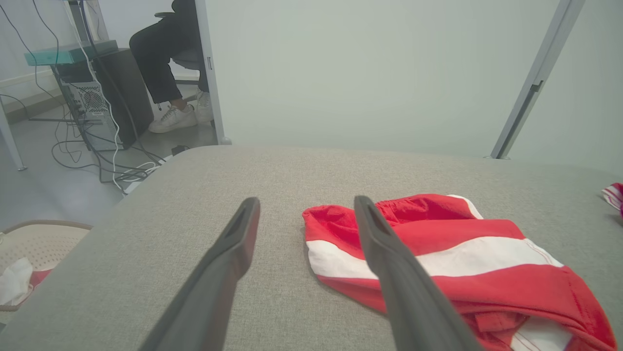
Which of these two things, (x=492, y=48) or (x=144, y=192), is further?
(x=492, y=48)

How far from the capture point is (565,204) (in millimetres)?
377

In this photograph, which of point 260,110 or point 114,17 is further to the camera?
point 114,17

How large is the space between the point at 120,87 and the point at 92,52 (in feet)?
0.714

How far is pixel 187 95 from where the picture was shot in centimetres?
161.2

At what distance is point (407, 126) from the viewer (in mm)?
805

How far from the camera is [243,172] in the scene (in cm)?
42.8

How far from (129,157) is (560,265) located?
1.567 metres

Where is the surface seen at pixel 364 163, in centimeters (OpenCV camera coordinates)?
(10.6, -4.5, 47.4)

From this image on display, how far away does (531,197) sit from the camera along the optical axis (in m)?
0.390

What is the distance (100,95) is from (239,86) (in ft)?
2.765

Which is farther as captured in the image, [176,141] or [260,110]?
[176,141]

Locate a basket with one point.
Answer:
(33, 248)

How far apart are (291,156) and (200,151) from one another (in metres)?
0.210

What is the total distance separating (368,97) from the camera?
762 mm

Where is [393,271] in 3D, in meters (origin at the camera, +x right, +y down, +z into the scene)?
(0.024, 0.024, 0.069)

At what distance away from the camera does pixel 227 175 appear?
42.2 cm

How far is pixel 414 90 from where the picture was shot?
29.19 inches
